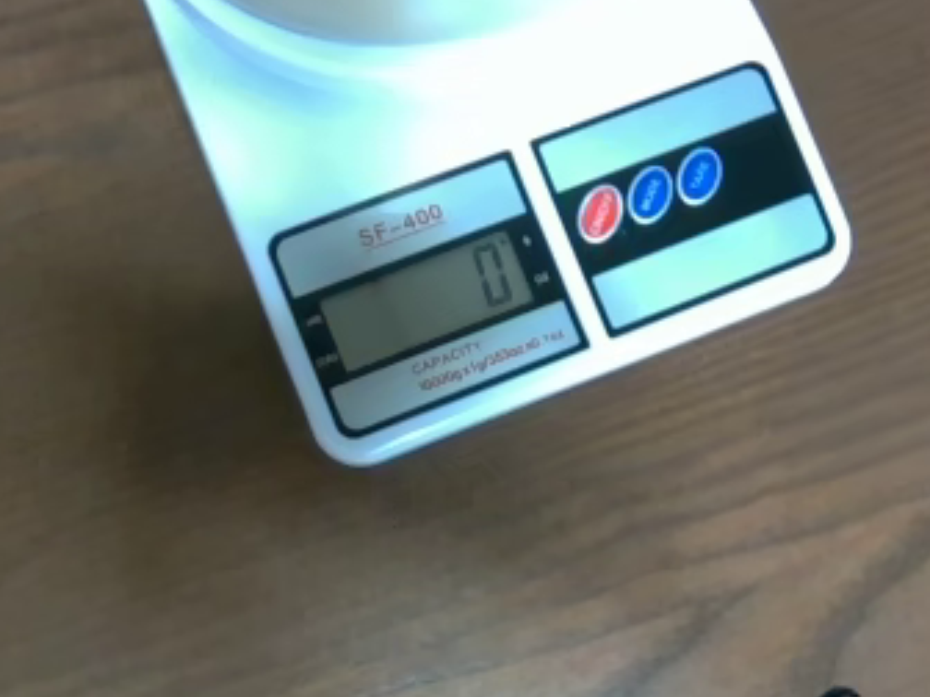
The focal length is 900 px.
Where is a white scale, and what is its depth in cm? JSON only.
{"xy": [532, 197], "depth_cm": 23.1}
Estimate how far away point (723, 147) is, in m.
0.23
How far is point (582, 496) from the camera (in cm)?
23.7
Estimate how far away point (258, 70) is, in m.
0.23
